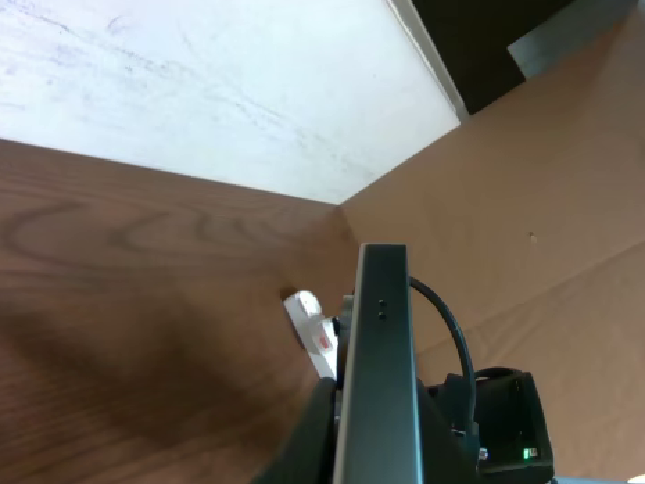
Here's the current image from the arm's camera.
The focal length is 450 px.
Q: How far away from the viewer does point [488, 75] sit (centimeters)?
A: Close to 94.8 centimeters.
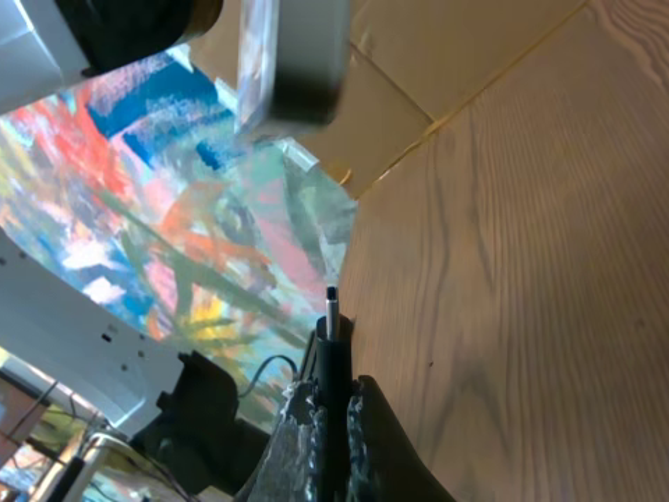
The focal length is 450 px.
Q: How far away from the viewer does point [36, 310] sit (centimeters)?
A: Close to 32.2 centimeters.
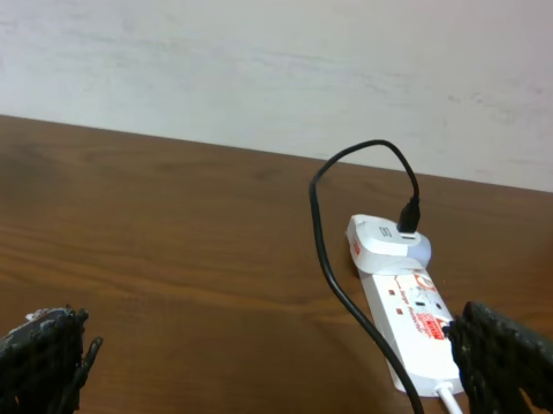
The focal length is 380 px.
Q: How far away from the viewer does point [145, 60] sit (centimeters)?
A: Close to 53.7 centimeters.
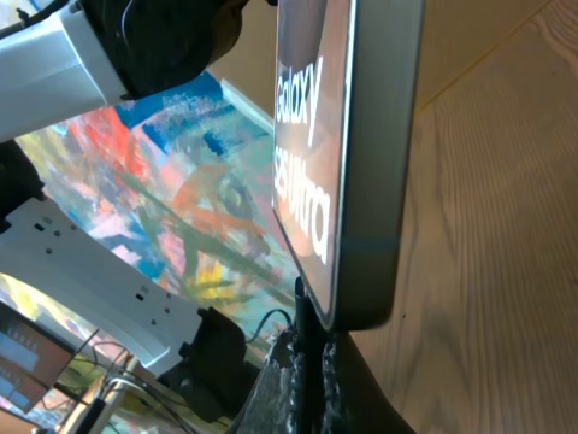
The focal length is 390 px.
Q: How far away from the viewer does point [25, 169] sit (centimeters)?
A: Close to 35.7 centimeters.
